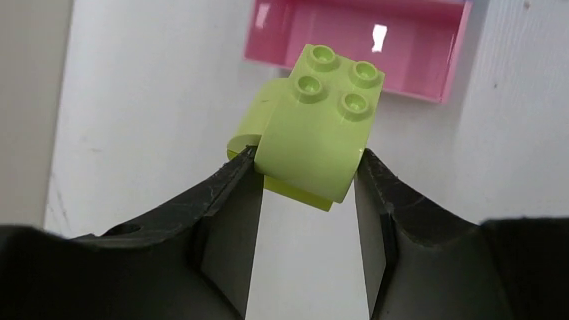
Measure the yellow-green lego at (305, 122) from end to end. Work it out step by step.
Physical size ≈ 5.2 cm
Opposite edges: (278, 192), (333, 53)
Apparent size = sqrt((333 - 278)^2 + (192 - 53)^2) = 149 px
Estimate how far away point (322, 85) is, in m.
0.13
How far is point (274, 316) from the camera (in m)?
0.40
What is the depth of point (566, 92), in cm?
31.8
